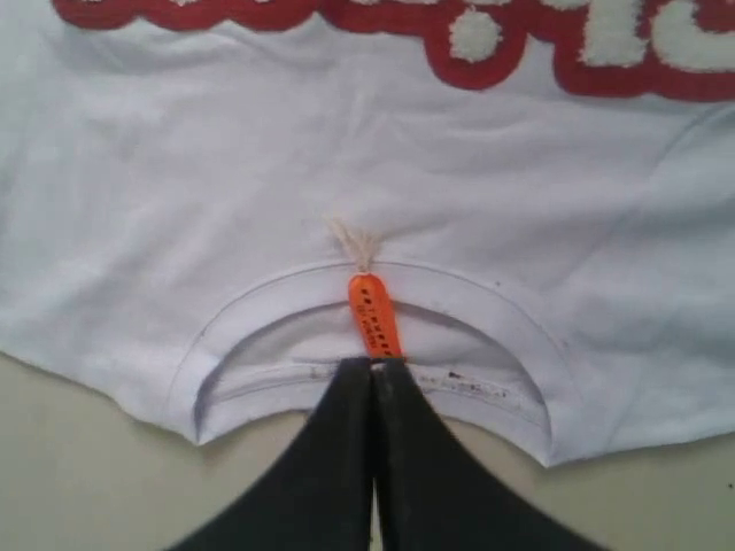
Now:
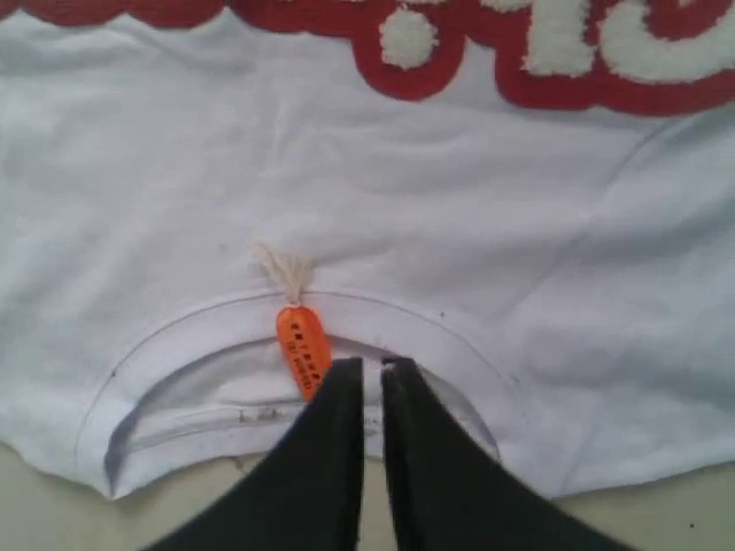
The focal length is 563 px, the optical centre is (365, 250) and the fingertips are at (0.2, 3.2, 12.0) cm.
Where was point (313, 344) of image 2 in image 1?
[379, 309]
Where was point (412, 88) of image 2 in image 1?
[477, 79]
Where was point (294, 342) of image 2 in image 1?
[364, 306]
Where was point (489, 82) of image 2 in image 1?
[548, 73]
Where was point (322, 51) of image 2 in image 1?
[397, 48]
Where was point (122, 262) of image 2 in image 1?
[214, 234]
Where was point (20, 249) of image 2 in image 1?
[127, 223]
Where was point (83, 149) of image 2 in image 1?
[186, 137]
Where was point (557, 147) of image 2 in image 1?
[610, 131]
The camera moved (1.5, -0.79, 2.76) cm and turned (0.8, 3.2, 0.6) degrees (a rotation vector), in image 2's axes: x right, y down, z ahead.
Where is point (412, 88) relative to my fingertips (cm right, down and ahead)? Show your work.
Same point in image 1: (477, 79)
Lens distortion: small
With the camera's turn undone = (477, 79) rotated by (-0.8, -3.2, -0.6) degrees = (443, 88)
Parallax in x = 443 − 412 = 31 px
Pixels from centre = 443 − 365 = 78 px
Depth = (focal length × move right − pixels from centre × move ahead) ÷ parallax = (563 × 1.5 − 78 × 2.76) ÷ 31 = (844.5 − 215.28) ÷ 31 = 629.22 ÷ 31 = 20.3 cm
Right of the camera = (x − centre x) × depth ÷ focal length = (412 − 365) × 20.3 ÷ 563 = 1.7 cm
Down from the camera = (y − centre y) × depth ÷ focal length = (88 − 250) × 20.3 ÷ 563 = -5.8 cm
Offset = (right, down, depth) − fingertips = (1.7, -5.8, 20.3) − (0.2, 3.2, 12.0) = (1.5, -9.0, 8.3) cm
Between the fingers? no
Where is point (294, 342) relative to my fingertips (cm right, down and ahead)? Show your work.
Same point in image 1: (364, 306)
Lens distortion: small
With the camera's turn undone = (364, 306) rotated by (-0.8, -3.2, -0.6) degrees = (333, 314)
Parallax in x = 333 − 294 = 39 px
Pixels from centre = 333 − 365 = -32 px
Depth = (focal length × move right − pixels from centre × move ahead) ÷ parallax = (563 × 1.5 − (-32) × 2.76) ÷ 39 = (844.5 − (-88.32)) ÷ 39 = 932.82 ÷ 39 = 23.9 cm
Right of the camera = (x − centre x) × depth ÷ focal length = (294 − 365) × 23.9 ÷ 563 = -3.0 cm
Down from the camera = (y − centre y) × depth ÷ focal length = (342 − 250) × 23.9 ÷ 563 = 3.9 cm
Offset = (right, down, depth) − fingertips = (-3.0, 3.9, 23.9) − (0.2, 3.2, 12.0) = (-3.2, 0.7, 11.9) cm
Between the fingers? no
